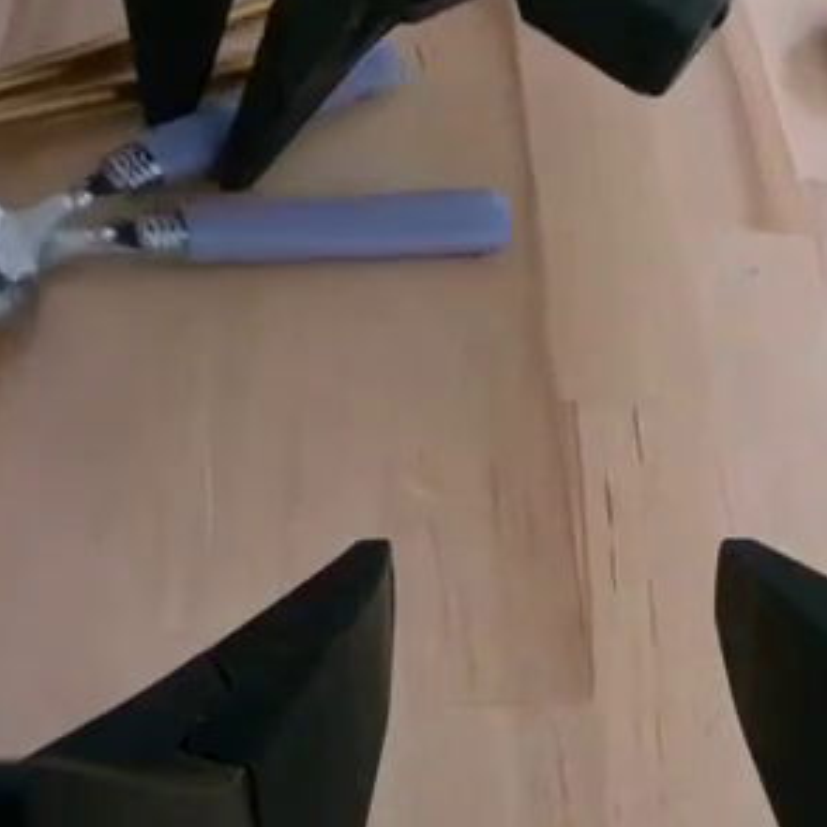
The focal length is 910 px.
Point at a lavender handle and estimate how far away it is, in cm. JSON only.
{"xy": [398, 226], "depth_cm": 22.9}
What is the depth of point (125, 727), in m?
0.061
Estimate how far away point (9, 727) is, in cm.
15.9
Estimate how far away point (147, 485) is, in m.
0.186
